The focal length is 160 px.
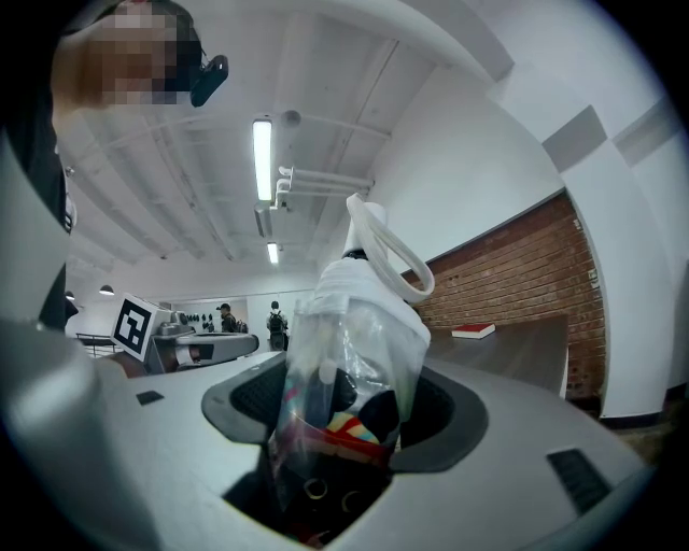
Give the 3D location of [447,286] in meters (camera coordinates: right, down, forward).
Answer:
(1.069, 0.144, 1.474)

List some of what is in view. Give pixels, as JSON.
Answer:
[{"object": "folded umbrella", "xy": [359, 286]}]

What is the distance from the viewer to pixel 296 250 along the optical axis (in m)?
4.910

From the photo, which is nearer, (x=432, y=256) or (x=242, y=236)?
(x=432, y=256)

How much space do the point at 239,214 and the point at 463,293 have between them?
13.947ft

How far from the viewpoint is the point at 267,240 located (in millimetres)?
3608

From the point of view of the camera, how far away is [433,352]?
2.876ft

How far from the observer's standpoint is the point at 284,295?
17.144 feet

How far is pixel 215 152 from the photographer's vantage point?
5.746 feet

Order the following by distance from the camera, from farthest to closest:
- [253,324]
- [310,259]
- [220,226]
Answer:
[310,259] → [253,324] → [220,226]

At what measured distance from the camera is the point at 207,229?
125.58 inches

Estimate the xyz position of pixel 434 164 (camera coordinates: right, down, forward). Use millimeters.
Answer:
(896, -1051, 1275)

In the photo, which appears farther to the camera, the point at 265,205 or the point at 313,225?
the point at 313,225

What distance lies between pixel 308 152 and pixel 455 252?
2.385 metres

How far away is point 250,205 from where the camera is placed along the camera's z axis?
9.942 ft

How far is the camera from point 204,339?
0.469 feet

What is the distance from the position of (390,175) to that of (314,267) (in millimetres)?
4315

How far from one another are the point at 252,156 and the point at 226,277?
421.9cm
